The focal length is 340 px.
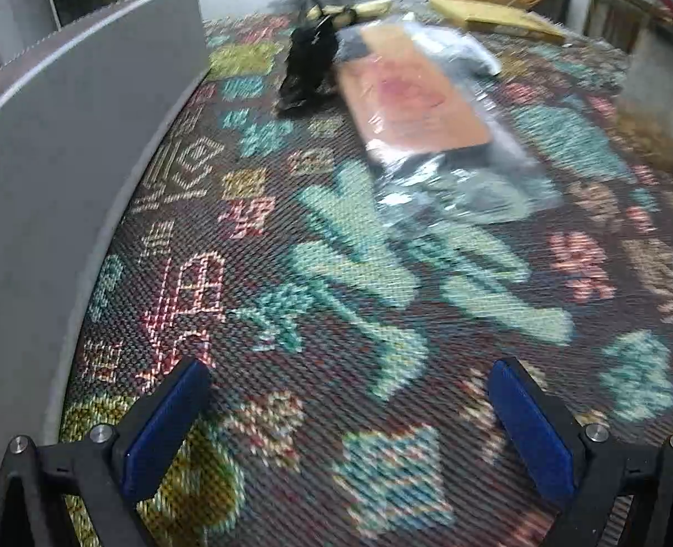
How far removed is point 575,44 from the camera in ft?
1.19

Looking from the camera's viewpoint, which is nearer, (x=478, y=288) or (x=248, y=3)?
(x=478, y=288)

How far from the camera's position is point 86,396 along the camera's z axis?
112 mm

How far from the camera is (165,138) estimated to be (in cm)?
20.9

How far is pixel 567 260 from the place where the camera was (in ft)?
0.46

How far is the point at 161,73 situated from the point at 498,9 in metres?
0.50

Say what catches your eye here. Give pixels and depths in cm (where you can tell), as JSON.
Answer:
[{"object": "silvery-grey plastic packet", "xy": [458, 47], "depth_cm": 23.7}, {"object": "grey panel", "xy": [35, 169]}]

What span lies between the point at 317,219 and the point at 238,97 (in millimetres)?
150

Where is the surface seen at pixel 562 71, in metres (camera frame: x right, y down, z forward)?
(0.252, -0.224, 0.273)

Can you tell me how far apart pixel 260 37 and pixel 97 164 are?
0.28 metres

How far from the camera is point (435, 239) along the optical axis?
0.15 metres

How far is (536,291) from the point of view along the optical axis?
13.2 cm

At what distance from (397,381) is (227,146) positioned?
16.7 cm

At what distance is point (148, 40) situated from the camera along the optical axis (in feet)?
0.53

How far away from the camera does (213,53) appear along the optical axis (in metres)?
0.30

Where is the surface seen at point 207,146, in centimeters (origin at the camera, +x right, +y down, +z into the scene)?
(-8.3, -8.0, 19.7)

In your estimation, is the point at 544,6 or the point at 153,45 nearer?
the point at 153,45

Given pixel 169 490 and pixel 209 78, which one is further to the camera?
pixel 209 78
